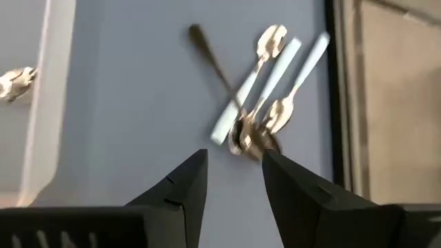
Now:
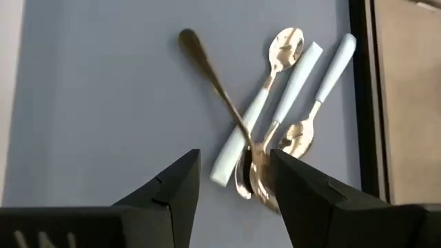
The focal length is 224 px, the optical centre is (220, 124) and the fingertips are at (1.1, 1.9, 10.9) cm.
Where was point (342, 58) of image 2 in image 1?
[317, 50]
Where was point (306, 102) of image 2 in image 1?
[287, 85]
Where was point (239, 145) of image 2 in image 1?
[233, 114]
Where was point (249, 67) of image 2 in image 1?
[242, 54]
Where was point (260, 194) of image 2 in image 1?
[248, 151]
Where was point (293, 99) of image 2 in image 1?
[276, 82]
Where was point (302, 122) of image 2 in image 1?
[283, 102]
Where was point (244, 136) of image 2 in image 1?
[237, 108]
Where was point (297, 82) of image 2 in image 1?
[280, 68]
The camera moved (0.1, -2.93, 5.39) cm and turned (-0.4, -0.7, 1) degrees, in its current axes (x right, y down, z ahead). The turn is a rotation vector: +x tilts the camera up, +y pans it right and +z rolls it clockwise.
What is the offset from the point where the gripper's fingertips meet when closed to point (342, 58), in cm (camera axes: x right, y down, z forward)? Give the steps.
Match in image 1: (317, 50)
Lens distortion: small
With the camera's turn undone = (317, 50) rotated by (0.4, 0.7, -1) degrees = (319, 46)
Disparity in x = 319 - 342 = -23 px
Pixels from centre = 319 - 220 = 99 px
Depth = (focal length * move right - pixels from centre * move ahead) / disparity = (224 * 0.1 - 99 * 5.39) / (-23) = (22.4 - 533.61) / (-23) = -511.21 / (-23) = 22.2 cm
Right of the camera = (x - centre x) * depth / focal length = (342 - 220) * 22.2 / 224 = 12.1 cm
Down from the camera = (y - centre y) * depth / focal length = (58 - 124) * 22.2 / 224 = -6.5 cm
From the fingertips = (right, down, depth) - fingertips = (12.1, -6.5, 22.2) - (1.1, 1.9, 10.9) = (11.0, -8.4, 11.3) cm
If I closed now, would that point be between the fingertips? no
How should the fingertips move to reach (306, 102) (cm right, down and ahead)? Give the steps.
Match in image 1: (287, 85)
Lens distortion: small
With the camera's turn undone = (287, 85) rotated by (0.4, 0.7, -1) degrees = (289, 82)
Disparity in y = 82 - 102 = -20 px
Pixels from centre = 82 - 124 = -42 px
Depth = (focal length * move down - pixels from centre * move ahead) / disparity = (224 * (-2.93) - (-42) * 5.39) / (-20) = (-656.32 - (-226.38)) / (-20) = -429.94 / (-20) = 21.5 cm
Right of the camera: about 8.4 cm
Down from the camera: about -2.0 cm
From the fingertips = (right, down, depth) - fingertips = (8.4, -2.0, 21.5) - (1.1, 1.9, 10.9) = (7.3, -3.9, 10.6) cm
If I closed now, would that point be between the fingertips? no
